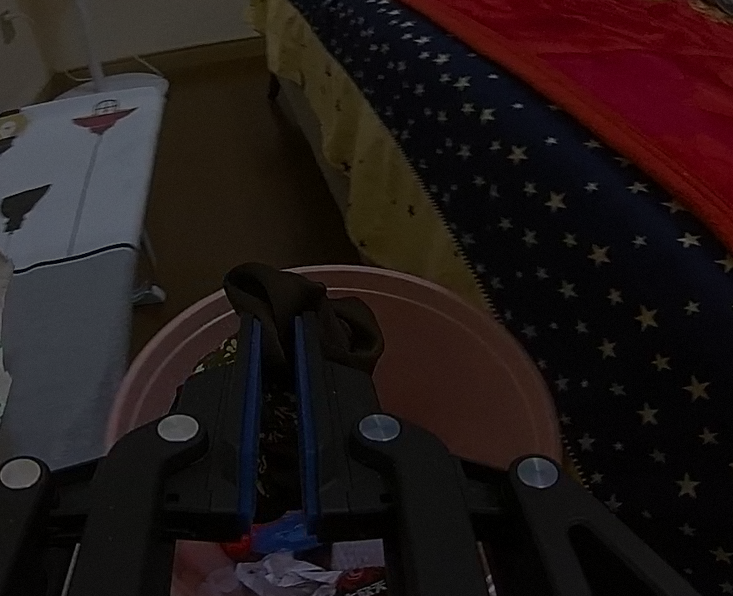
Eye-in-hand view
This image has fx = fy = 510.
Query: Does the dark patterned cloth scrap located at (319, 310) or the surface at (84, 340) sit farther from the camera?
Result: surface at (84, 340)
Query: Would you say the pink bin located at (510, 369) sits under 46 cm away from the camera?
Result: Yes
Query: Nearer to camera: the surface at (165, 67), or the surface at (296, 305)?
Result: surface at (296, 305)
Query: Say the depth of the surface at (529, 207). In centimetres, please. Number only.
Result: 26.9
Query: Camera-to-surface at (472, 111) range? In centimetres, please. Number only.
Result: 30.5
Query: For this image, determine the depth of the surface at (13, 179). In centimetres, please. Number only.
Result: 41.1
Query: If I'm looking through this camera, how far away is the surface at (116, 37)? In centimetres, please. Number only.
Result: 128.2
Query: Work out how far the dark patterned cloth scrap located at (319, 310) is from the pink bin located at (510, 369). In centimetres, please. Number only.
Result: 21.1
